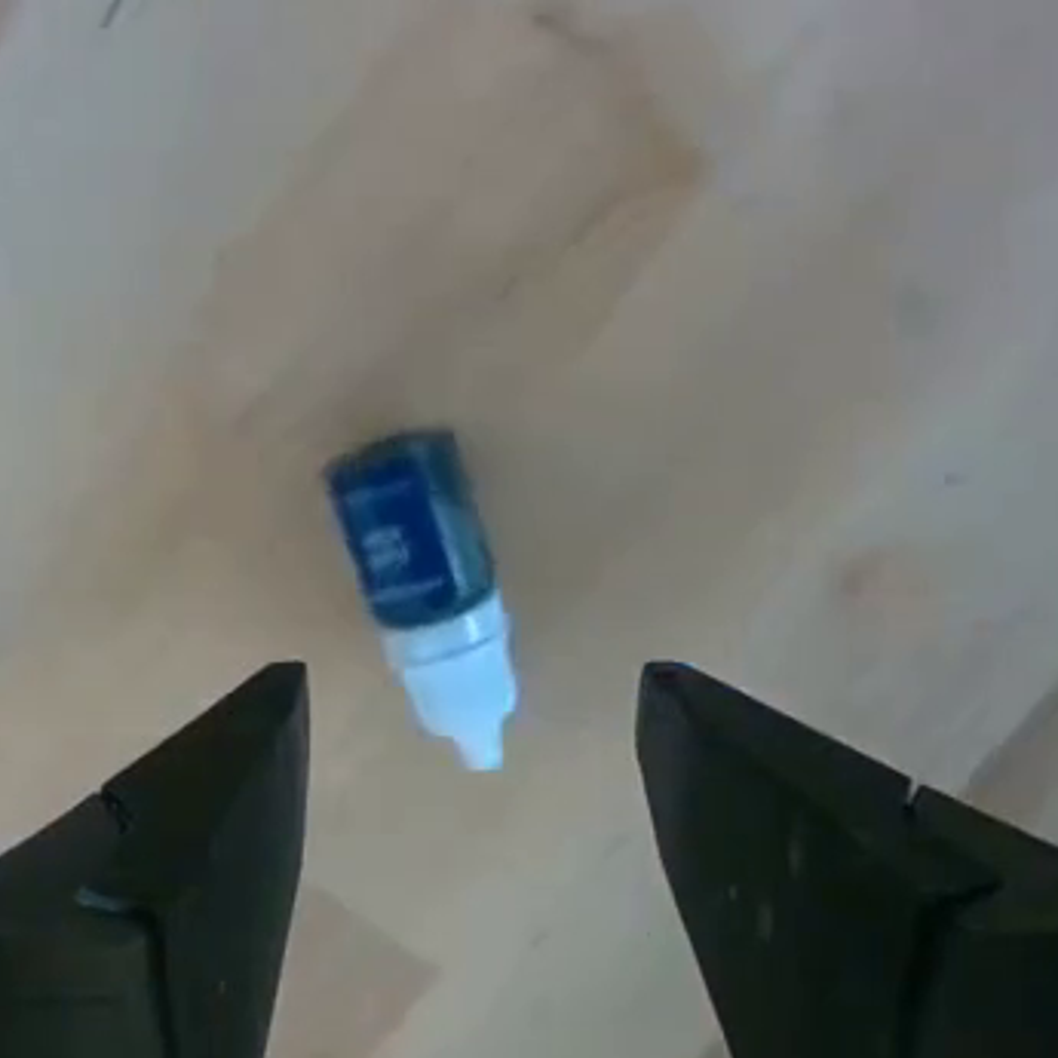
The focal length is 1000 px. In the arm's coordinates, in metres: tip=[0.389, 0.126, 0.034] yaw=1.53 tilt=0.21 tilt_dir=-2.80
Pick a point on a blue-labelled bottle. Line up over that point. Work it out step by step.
Blue-labelled bottle: pixel (421, 584)
Spot straight below the gripper: (494, 653)
Error right in the picture ≈ -0.009 m
Error up in the picture ≈ 0.010 m
Picture right, in the arm's axes = (cos(yaw), sin(yaw)) = (cos(1.53), sin(1.53)) = (0.041, 0.999)
Picture up, in the arm's axes = (-sin(yaw), cos(yaw)) = (-0.999, 0.041)
Move = error right * picture right + error up * picture up = -0.009 * (0.041, 0.999) + 0.010 * (-0.999, 0.041) = (-0.010, -0.009) m
Target = tip + move = (0.389, 0.126) + (-0.010, -0.009) = (0.379, 0.117) m
Length of the move = sqrt((-0.010)^2 + (-0.009)^2) = 0.013 m
Lined up already (within 0.02 m)? 0.013 < 0.02, so yes
